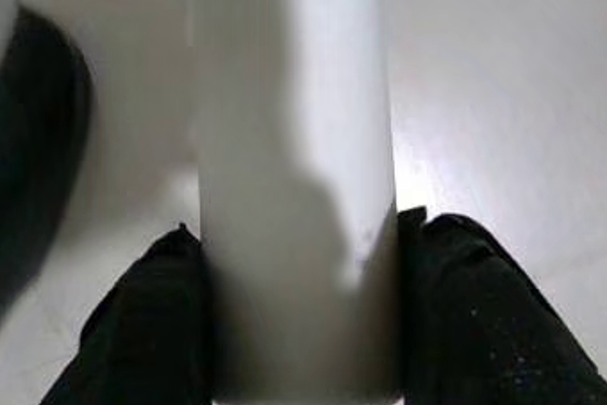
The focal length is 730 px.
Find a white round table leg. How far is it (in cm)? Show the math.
Pixel: (288, 82)
Edge pixels: (196, 91), (386, 79)
Size in the image = √((386 − 196)² + (91 − 79)²) = 190 px
Physical size ≈ 2.4 cm
Depth = focal length × physical size ÷ size in the image = 730 × 2.4 ÷ 190 = 9.2 cm
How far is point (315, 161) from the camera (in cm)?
8.6
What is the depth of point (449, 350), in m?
0.07
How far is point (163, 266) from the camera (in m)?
0.09
